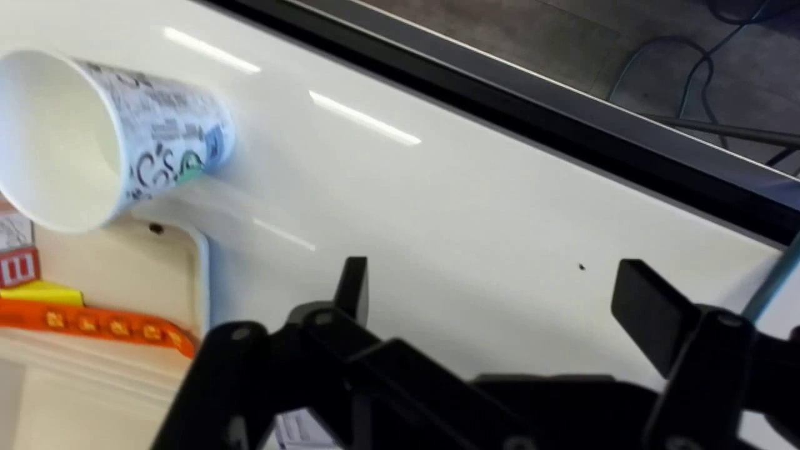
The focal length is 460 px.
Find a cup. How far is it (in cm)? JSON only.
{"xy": [115, 132], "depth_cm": 21.0}
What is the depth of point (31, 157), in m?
0.250
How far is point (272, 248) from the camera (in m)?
0.341
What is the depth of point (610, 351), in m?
0.304
